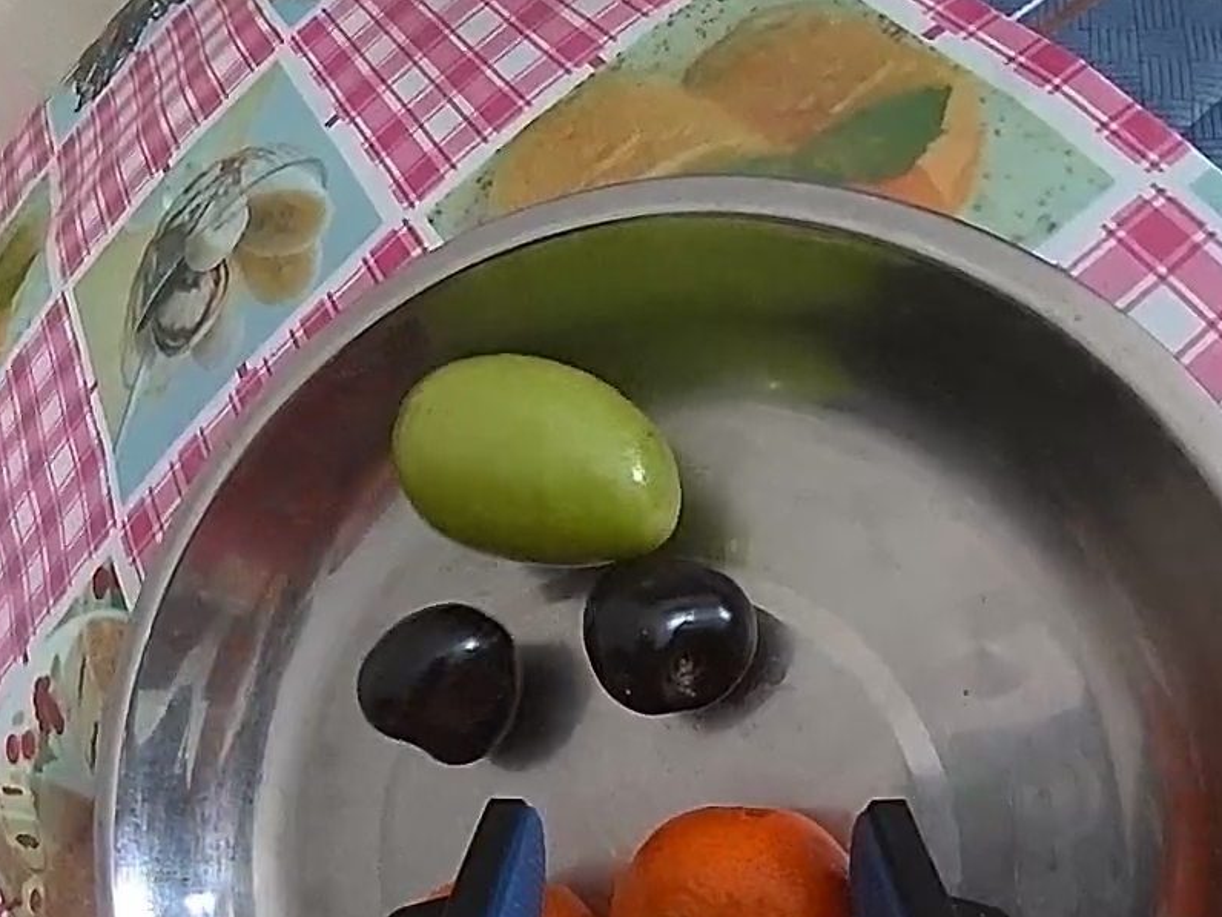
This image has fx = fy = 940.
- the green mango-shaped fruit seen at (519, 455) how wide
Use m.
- 0.033 m
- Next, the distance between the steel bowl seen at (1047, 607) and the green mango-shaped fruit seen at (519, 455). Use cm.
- 8.8 cm
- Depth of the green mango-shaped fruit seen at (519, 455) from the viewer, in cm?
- 15.0 cm
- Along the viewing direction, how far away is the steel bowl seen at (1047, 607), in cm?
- 14.2 cm
